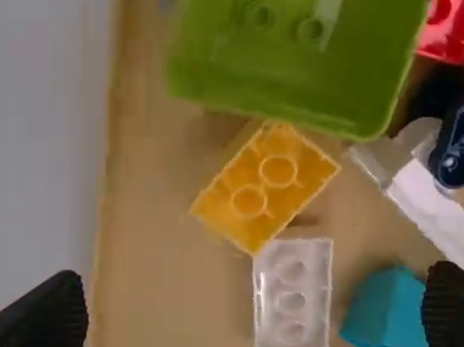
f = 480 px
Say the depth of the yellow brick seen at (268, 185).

16.8 centimetres

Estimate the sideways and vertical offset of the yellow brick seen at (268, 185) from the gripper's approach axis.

0.5 centimetres right / 2.2 centimetres down

